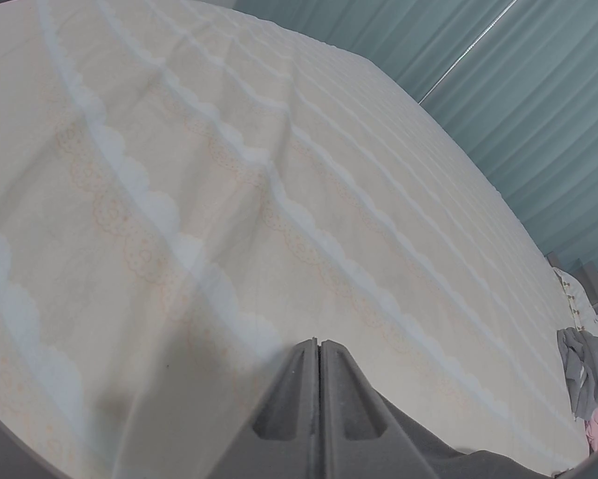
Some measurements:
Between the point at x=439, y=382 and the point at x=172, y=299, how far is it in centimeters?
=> About 18.1cm.
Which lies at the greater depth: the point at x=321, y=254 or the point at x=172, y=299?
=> The point at x=321, y=254.
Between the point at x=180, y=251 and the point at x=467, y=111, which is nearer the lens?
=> The point at x=180, y=251.
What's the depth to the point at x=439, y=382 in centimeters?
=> About 14.5cm.
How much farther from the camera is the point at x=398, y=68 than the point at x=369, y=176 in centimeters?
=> About 90.1cm.
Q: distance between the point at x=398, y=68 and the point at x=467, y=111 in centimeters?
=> About 47.5cm.
